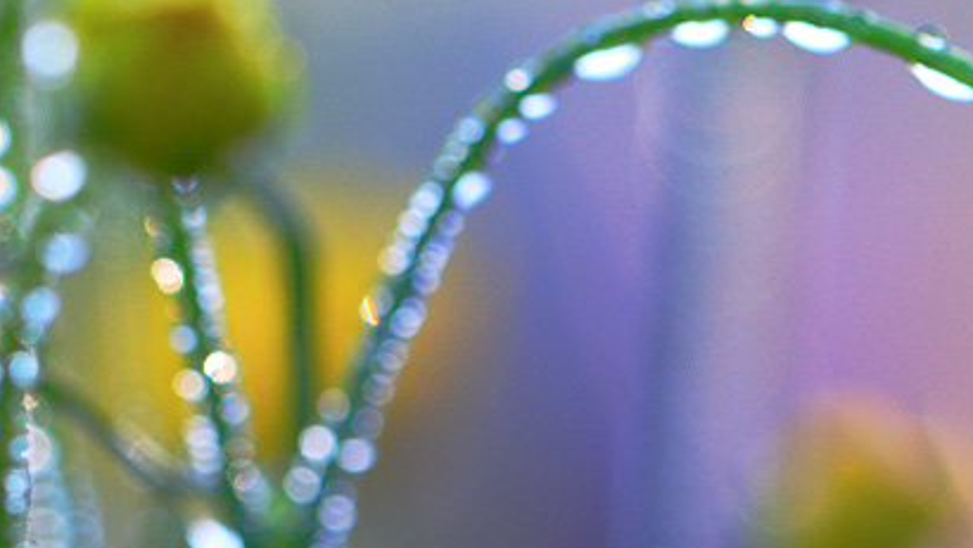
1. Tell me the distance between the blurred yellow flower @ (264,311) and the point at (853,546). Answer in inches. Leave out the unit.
1.0
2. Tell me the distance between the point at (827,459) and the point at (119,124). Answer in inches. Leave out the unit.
1.4
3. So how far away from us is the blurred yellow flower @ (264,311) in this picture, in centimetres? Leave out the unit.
10.7
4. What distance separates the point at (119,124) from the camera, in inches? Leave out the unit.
3.1
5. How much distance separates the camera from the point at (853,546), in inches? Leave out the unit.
4.1
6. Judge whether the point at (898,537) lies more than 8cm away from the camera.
Yes.
